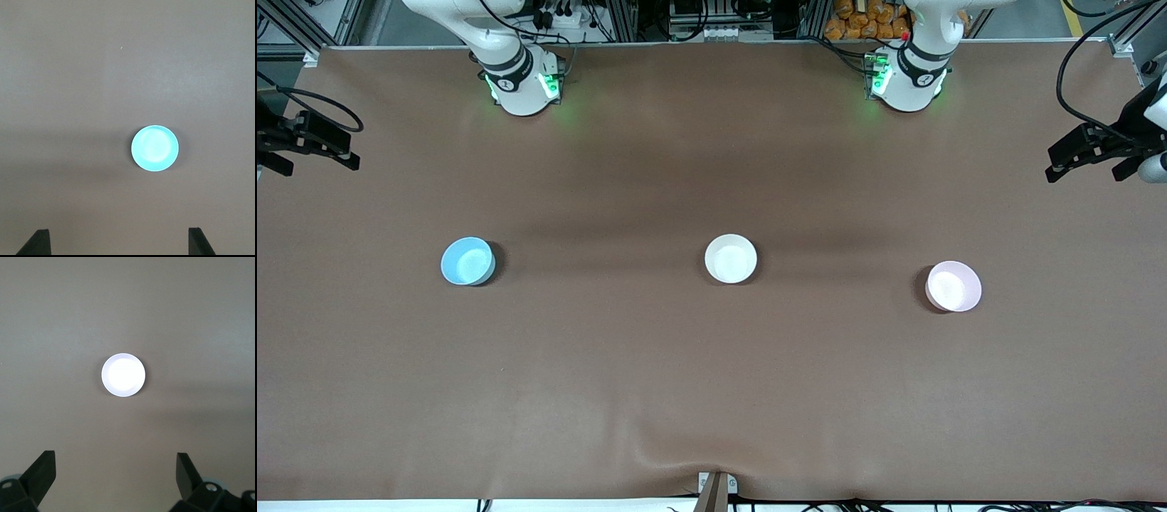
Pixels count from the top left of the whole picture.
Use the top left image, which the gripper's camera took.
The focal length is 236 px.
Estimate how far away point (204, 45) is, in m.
0.590
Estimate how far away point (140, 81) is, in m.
0.612
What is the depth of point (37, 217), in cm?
69.2
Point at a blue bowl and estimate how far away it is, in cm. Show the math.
Position in the image: (155, 149)
Opposite edges: (130, 148), (178, 148)
Span in the image = 178 − 130 = 48 px
True span ≈ 12.5 cm
Depth = focal length × true span ÷ span in the image = 236 × 12.5 ÷ 48 = 61.5 cm
